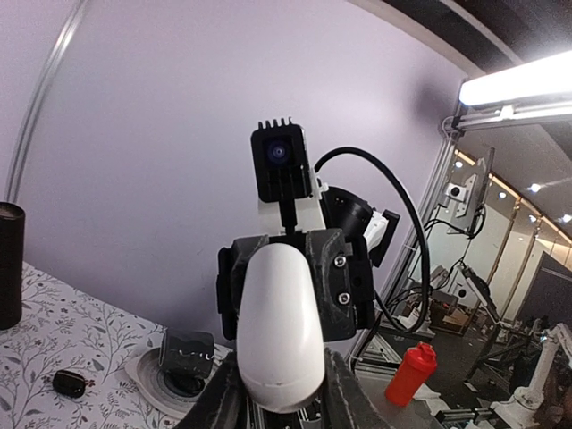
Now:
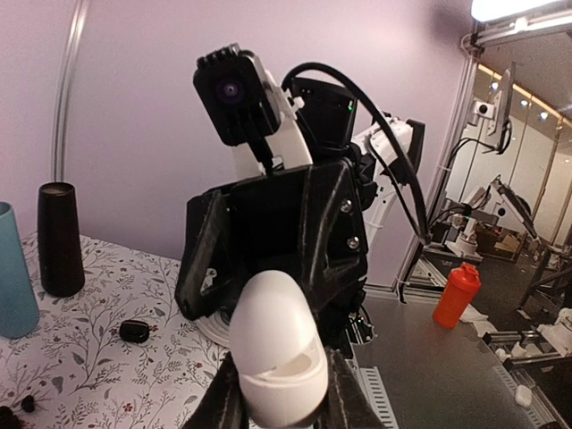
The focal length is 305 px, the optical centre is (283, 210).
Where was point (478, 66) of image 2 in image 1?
[454, 148]
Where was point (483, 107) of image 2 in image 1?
[456, 190]
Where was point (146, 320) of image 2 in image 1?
[82, 372]
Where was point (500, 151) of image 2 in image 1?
[470, 236]
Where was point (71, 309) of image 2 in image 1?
[3, 345]
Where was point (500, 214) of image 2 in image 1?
[461, 295]
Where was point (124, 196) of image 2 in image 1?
[76, 230]
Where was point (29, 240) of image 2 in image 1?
out of view
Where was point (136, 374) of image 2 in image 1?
out of view
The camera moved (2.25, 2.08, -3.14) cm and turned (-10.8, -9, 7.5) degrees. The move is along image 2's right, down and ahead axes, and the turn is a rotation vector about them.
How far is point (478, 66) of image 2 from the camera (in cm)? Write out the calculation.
Match in image 1: (454, 148)
Lens distortion: too large to triangulate
Depth ≈ 62.4 cm
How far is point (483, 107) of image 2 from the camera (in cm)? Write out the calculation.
Match in image 1: (456, 190)
Lens distortion: too large to triangulate
Depth ≈ 64.8 cm
